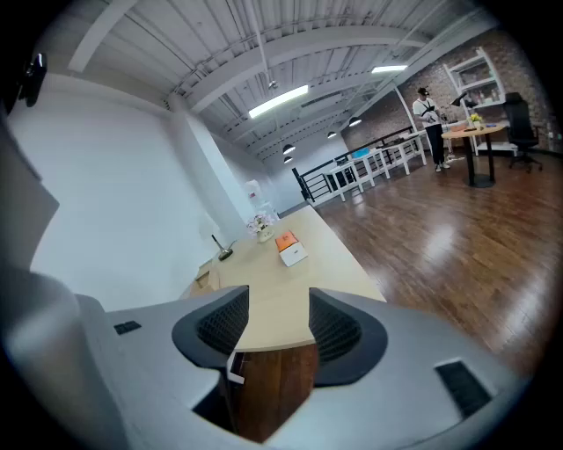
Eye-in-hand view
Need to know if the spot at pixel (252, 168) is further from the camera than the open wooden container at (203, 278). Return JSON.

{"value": true}

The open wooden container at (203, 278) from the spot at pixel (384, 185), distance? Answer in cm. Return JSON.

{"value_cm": 347.7}

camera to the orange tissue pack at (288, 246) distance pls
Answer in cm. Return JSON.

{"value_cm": 47.8}

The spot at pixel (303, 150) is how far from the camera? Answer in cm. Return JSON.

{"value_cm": 470.3}

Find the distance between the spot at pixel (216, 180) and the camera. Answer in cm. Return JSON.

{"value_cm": 142.4}

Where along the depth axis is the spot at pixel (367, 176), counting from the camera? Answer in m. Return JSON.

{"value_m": 2.859}

